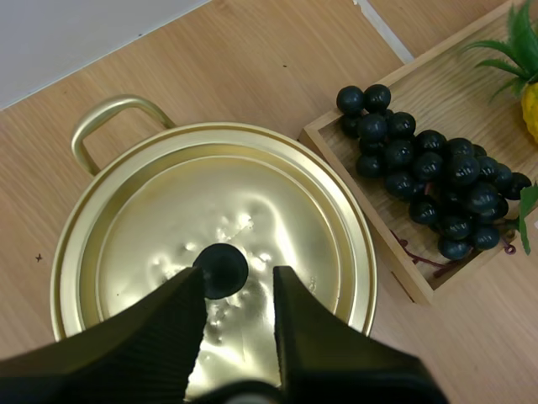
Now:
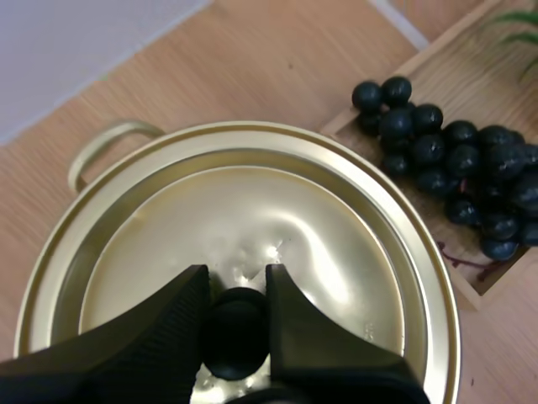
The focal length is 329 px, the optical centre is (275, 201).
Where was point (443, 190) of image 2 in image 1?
[409, 191]
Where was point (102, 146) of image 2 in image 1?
[103, 115]
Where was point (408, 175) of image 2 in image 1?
[379, 175]
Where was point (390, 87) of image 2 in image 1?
[371, 93]
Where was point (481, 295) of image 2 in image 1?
[434, 290]
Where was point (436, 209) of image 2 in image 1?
[403, 209]
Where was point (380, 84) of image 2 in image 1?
[363, 90]
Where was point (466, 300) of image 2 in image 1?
[421, 294]
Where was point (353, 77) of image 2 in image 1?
[342, 82]
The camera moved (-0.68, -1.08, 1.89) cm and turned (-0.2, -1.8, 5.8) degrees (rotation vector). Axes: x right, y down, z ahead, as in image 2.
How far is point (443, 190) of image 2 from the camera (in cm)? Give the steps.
In image 1: (409, 191)
Lens distortion: small
Corrected for the turn = (409, 191) rotated by (0.2, 1.8, -5.8) degrees = (419, 176)
Disparity in x = 419 − 443 = -24 px
Pixels from centre = 419 − 275 = 144 px
Depth = (focal length × move right − pixels from centre × move ahead) / disparity = (329 × (-0.68) − 144 × 1.89) / (-24) = (-223.72 − 272.16) / (-24) = -495.88 / (-24) = 20.7 cm
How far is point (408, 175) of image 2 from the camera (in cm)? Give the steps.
In image 1: (379, 175)
Lens distortion: small
Corrected for the turn = (379, 175) rotated by (0.2, 1.8, -5.8) degrees = (387, 163)
Disparity in x = 387 − 408 = -21 px
Pixels from centre = 387 − 275 = 112 px
Depth = (focal length × move right − pixels from centre × move ahead) / disparity = (329 × (-0.68) − 112 × 1.89) / (-21) = (-223.72 − 211.68) / (-21) = -435.4 / (-21) = 20.7 cm
